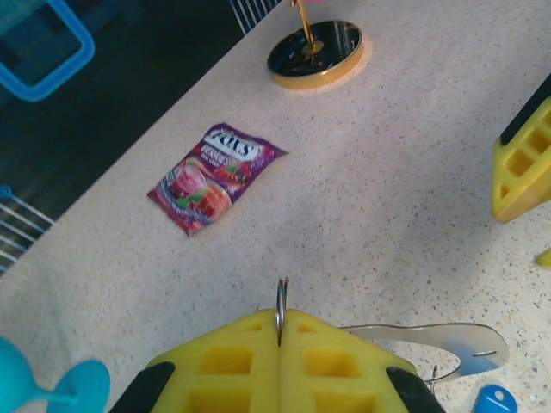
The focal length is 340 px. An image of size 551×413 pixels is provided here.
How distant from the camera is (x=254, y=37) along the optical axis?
663 mm

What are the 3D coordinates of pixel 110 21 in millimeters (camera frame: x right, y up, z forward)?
(-246, 276, 495)

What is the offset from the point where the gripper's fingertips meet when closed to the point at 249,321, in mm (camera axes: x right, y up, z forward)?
(-8, 6, -11)

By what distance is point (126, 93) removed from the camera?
1.798ft

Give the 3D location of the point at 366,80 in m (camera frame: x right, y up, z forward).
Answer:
(0.130, 0.179, 0.477)

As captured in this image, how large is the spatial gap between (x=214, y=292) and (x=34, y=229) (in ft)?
1.14

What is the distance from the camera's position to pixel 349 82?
1.598ft

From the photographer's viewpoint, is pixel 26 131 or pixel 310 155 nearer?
pixel 310 155

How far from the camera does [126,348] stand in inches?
14.06

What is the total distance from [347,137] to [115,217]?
34.7cm

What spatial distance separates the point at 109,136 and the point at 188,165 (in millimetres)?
203

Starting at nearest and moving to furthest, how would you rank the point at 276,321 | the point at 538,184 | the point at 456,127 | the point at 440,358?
the point at 276,321, the point at 538,184, the point at 440,358, the point at 456,127

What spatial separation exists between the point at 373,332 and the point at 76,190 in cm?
49.8

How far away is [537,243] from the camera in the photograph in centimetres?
28.4

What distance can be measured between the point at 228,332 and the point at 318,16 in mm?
675

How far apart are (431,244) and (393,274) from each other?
4.6cm

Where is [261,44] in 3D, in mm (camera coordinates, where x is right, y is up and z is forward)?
(-27, 309, 637)

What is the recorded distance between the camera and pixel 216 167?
429 mm

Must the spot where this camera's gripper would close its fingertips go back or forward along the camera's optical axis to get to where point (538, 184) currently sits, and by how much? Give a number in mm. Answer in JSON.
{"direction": "forward", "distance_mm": 55}

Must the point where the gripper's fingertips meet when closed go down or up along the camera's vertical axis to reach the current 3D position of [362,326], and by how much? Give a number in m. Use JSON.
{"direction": "down", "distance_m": 0.071}

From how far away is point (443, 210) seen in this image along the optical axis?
328 mm

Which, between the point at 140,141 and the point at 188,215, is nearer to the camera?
the point at 188,215

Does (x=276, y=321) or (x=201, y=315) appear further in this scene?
(x=201, y=315)

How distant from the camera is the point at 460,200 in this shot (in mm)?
329

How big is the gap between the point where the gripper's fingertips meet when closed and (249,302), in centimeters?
25.8

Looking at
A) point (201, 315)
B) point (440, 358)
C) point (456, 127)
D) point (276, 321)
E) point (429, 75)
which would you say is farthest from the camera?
point (429, 75)

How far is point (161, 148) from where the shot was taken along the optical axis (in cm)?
55.0
